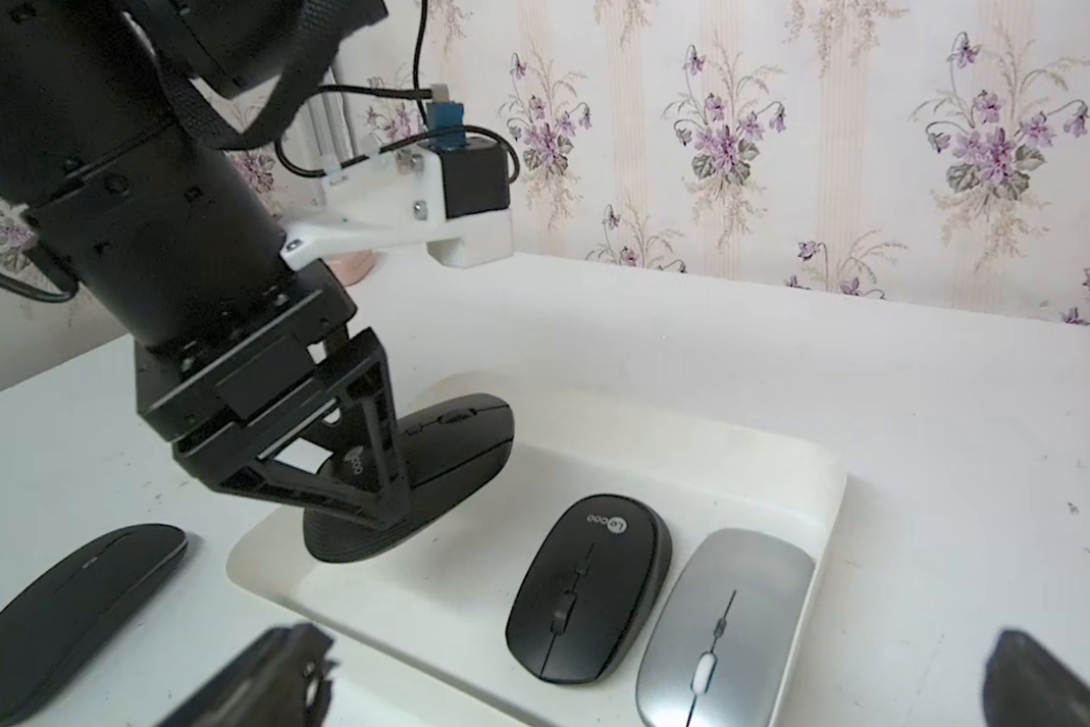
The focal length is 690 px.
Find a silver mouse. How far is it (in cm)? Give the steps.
Location: (716, 654)
Edges: (657, 625), (785, 663)
Size in pixels = √((785 - 657)² + (663 - 625)²) = 134 px
True size ≈ 5.5 cm
Depth = focal length × true size / size in pixels = 690 × 5.5 / 134 = 28.3 cm
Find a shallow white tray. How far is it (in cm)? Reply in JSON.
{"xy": [416, 607], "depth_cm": 34.2}
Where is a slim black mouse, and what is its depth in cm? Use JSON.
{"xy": [56, 624], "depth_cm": 33.5}
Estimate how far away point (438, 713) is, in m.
0.28
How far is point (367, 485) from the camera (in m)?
0.28
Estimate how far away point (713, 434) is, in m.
0.41
